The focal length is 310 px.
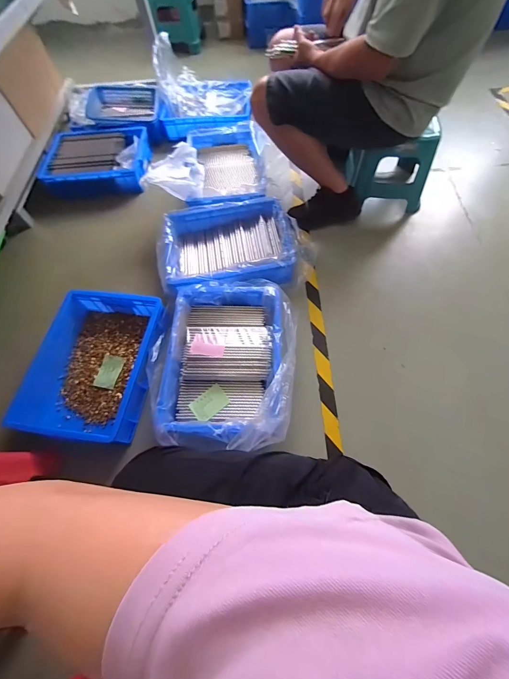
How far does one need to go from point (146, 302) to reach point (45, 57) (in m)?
1.19

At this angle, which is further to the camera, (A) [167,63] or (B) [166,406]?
(A) [167,63]

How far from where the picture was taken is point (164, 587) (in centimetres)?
13.6

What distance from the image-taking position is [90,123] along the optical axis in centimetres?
126.8

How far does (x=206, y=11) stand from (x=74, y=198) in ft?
4.37

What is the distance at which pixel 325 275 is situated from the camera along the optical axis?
116.4cm

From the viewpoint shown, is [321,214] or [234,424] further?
[321,214]

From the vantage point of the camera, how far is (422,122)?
0.78 meters

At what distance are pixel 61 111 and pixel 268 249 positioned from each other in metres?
1.14

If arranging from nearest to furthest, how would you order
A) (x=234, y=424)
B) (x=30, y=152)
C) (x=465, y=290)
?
(x=234, y=424) → (x=465, y=290) → (x=30, y=152)

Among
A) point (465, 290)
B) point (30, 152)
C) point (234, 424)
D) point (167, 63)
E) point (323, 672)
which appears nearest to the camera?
point (323, 672)

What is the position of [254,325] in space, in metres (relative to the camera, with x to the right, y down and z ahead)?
(0.005, -0.048, 0.917)

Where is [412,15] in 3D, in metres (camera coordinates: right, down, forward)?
(0.299, -0.611, 0.513)

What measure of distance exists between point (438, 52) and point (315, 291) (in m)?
0.64

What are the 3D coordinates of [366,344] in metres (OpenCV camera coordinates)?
(0.412, 0.011, 1.118)

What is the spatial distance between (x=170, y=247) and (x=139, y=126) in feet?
2.30

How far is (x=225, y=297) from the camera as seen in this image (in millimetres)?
917

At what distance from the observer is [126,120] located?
125.9 centimetres

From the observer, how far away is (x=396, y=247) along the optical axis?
1.06 m

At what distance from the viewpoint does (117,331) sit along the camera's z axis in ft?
3.13

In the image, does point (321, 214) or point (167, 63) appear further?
point (167, 63)

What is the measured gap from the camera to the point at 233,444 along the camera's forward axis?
0.69 meters

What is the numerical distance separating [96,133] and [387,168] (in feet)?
4.09
